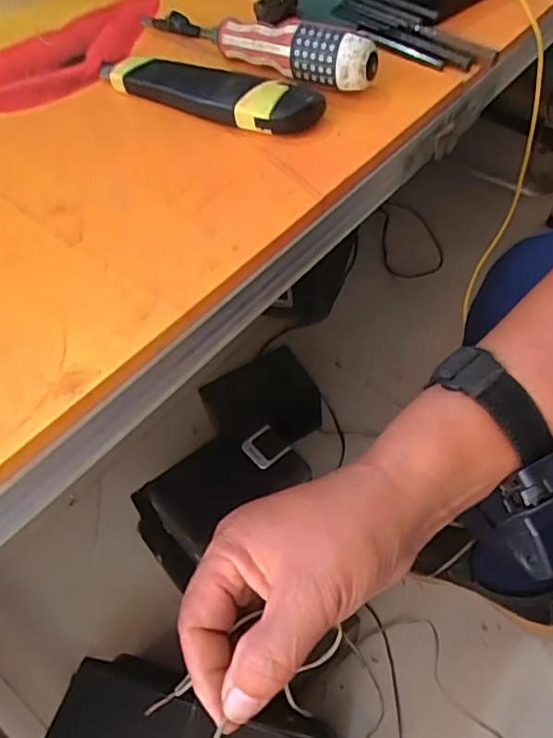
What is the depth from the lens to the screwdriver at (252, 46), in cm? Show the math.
Edge pixels: (145, 18), (375, 75)
True size across the line of sight ≈ 15.6 cm
Apparent size = √((375 − 145)² + (75 − 18)²) = 237 px
Focal length ≈ 580 px
Distance from the camera = focal length × true size ÷ apparent size = 580 × 15.6 ÷ 237 = 38.2 cm
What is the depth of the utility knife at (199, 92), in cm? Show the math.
Edge pixels: (100, 71), (320, 118)
True size across the line of sight ≈ 14.1 cm
Apparent size = √((320 − 100)² + (118 − 71)²) = 225 px
Distance from the camera = focal length × true size ÷ apparent size = 580 × 14.1 ÷ 225 = 36.3 cm
